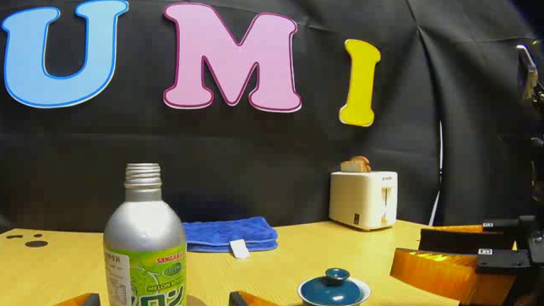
Which one is more in the foreground, the spot at pixel (107, 68) or the spot at pixel (294, 240)?
Of the spot at pixel (107, 68) and the spot at pixel (294, 240), the one in front from the camera's view is the spot at pixel (107, 68).
Which is nearer to the camera, would you say: the spot at pixel (284, 148) or the spot at pixel (219, 250)?
Comparing the spot at pixel (284, 148) with the spot at pixel (219, 250), the nearer to the camera is the spot at pixel (219, 250).
Nearer to camera: the spot at pixel (162, 35), or the spot at pixel (351, 177)?
Checking the spot at pixel (162, 35) against the spot at pixel (351, 177), the one with less depth is the spot at pixel (162, 35).
Give the depth of the spot at pixel (310, 172) relative to the camera. Measure in metres.
Looking through the camera, the spot at pixel (310, 172) is about 0.735 metres away.
